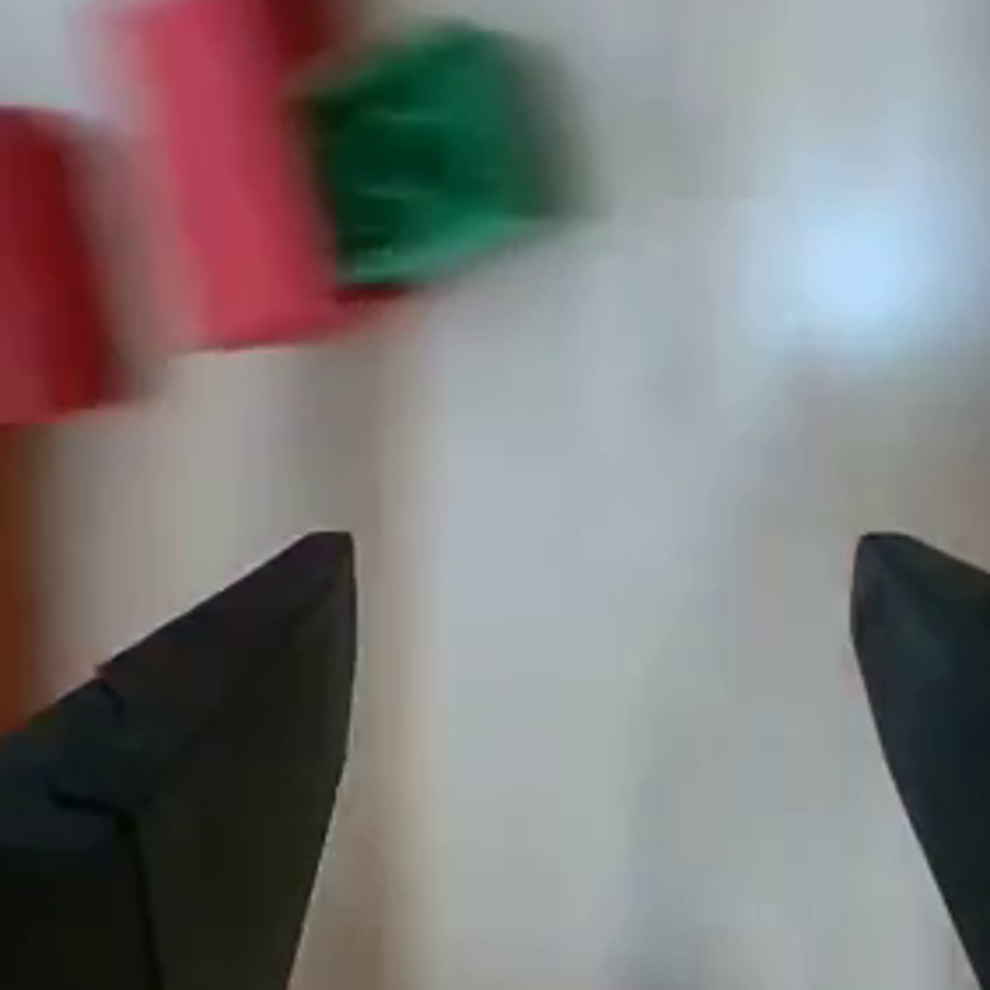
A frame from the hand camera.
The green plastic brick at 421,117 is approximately 3.5 centimetres in width.
